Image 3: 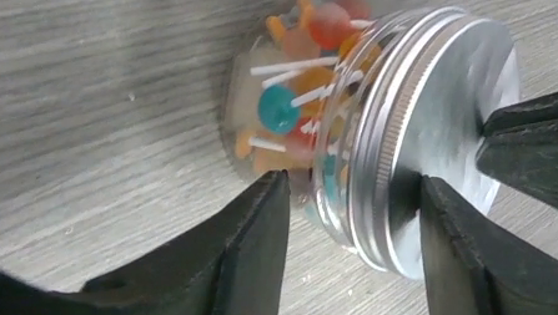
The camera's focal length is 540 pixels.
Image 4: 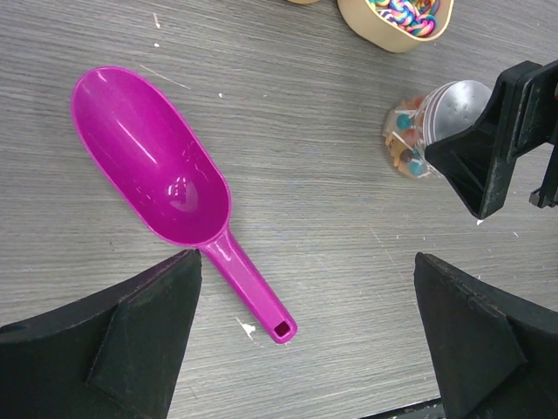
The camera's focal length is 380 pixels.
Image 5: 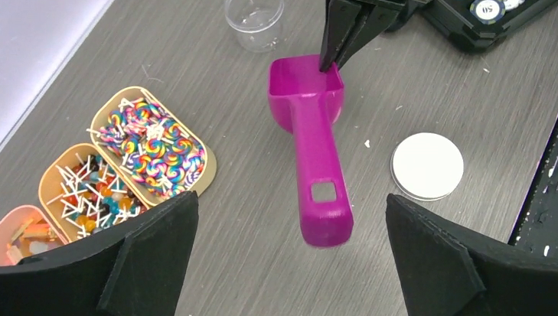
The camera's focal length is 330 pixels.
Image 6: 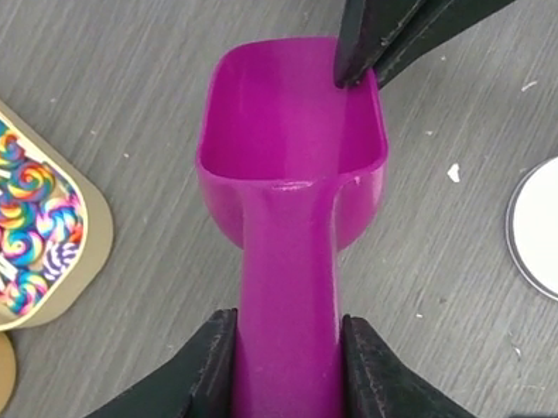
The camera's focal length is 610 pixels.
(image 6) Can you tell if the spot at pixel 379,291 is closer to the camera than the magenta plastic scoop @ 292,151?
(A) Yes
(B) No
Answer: (B)
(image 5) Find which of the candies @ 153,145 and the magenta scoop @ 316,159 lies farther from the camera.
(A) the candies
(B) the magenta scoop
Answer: (A)
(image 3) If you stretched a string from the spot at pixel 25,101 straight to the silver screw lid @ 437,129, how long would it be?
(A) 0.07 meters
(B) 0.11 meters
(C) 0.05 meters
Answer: (B)
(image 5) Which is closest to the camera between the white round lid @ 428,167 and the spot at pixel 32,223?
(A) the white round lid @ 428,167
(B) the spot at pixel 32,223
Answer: (A)
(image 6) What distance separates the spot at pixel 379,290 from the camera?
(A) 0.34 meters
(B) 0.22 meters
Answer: (A)
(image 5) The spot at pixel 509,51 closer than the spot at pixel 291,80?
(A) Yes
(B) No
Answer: (B)
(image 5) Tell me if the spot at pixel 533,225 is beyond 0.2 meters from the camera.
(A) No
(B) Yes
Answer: (B)
